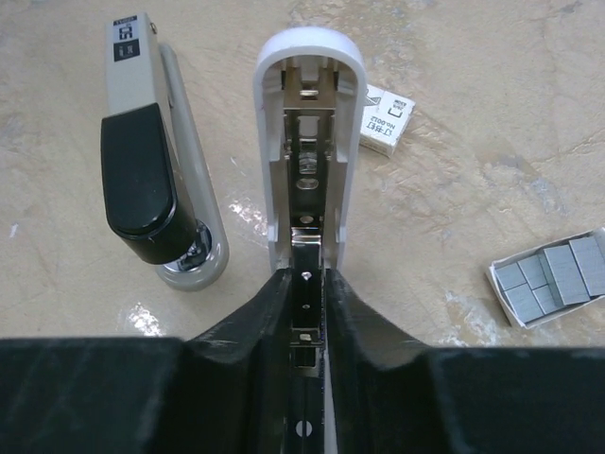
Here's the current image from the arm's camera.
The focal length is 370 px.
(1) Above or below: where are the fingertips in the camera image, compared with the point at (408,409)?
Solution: Above.
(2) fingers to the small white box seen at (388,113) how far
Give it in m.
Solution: Approximately 0.099 metres.
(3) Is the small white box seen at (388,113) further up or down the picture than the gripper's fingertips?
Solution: Up.
